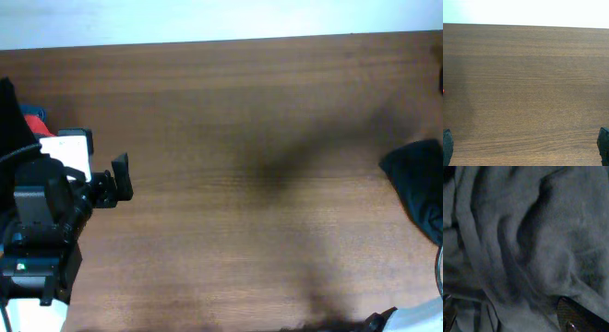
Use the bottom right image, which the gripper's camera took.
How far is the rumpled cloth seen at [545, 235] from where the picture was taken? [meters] Roughly 0.099 meters.
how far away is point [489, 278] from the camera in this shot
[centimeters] About 11.5 centimeters from the camera.
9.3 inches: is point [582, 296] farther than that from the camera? no
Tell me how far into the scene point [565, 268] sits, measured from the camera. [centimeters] About 10.2 centimeters from the camera.
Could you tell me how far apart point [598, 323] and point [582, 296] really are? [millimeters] Looks like 36 millimeters.
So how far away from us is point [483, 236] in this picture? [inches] About 4.2 inches.
